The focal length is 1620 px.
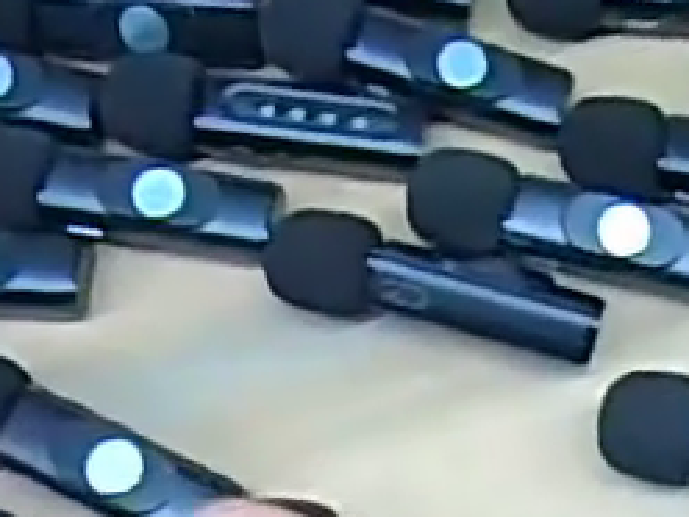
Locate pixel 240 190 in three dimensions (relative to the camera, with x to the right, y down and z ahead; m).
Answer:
(-0.020, -0.013, 0.319)

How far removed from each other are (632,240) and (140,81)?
0.10 m

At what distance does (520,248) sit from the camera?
30.7cm

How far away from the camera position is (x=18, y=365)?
1.033ft

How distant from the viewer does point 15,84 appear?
334 mm

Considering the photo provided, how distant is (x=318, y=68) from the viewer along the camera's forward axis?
0.33 metres

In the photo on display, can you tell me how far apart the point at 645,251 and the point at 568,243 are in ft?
0.05

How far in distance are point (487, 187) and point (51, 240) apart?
0.08 metres

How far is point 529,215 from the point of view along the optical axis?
1.009 feet

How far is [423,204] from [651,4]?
2.51 inches

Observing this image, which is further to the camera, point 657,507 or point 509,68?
point 509,68

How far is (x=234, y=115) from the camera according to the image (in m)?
0.33

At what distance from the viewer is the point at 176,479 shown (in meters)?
0.30

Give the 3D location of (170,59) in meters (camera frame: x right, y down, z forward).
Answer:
(-0.034, -0.040, 0.332)

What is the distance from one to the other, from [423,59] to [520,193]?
36mm

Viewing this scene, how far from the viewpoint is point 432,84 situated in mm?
322

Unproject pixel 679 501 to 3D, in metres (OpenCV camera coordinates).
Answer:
(0.060, 0.044, 0.288)

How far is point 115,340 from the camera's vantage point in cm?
32.1

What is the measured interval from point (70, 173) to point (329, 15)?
0.06 metres
